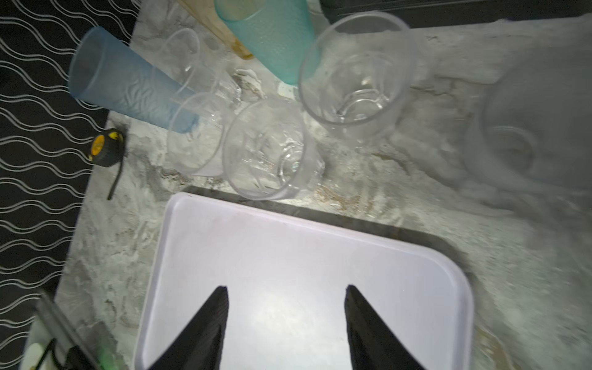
### I want to know how far the teal tumbler at (275, 34) is from the tall blue tumbler at (128, 86). Reply in plain English.
I'd say 22.0 cm.

### how far away is the tall blue tumbler at (128, 86) from the camera in this shot
Reply in plain English.
Estimated at 28.0 cm.

### How far does the camera sit from the teal tumbler at (275, 34)? Reply in plain English.
The depth is 19.6 cm.

### How much distance separates the camera from the yellow-black tape measure at (105, 147)? Reply in plain English.
40.5 cm from the camera.

### distance camera the flat pale lilac plastic tray at (320, 244)
Reply in plain English.
Its depth is about 22.7 cm.

### Identify the one closer to the camera: point (372, 317) or point (94, 259). Reply in plain English.
It's point (372, 317).

### i need the depth for point (290, 170)
Reply in plain English.
That's 25.7 cm.

### Now determine: point (310, 204) or point (158, 164), which is farther from the camera? Reply in plain English.
Probably point (158, 164).

